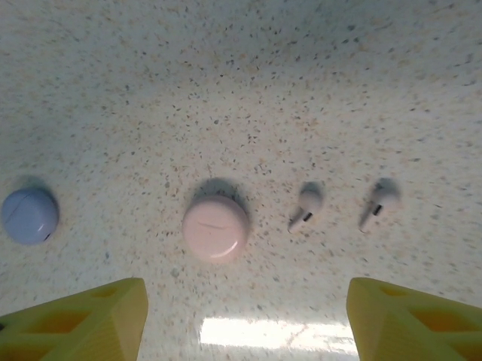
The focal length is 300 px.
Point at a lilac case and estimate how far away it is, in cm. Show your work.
Position in the image: (28, 213)
Edge pixels: (25, 188), (36, 243)
Size in pixels = sqrt((36 - 25)^2 + (243 - 188)^2) = 56 px
Physical size ≈ 4.7 cm
Depth = focal length * physical size / size in pixels = 300 * 4.7 / 56 = 25.2 cm
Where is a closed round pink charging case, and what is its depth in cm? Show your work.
Position in the image: (215, 228)
Edge pixels: (215, 195), (215, 262)
Size in pixels = 262 - 195 = 67 px
Physical size ≈ 4.7 cm
Depth = focal length * physical size / size in pixels = 300 * 4.7 / 67 = 21.0 cm
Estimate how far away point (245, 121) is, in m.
0.214
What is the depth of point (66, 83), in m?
0.247
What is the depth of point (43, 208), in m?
0.245
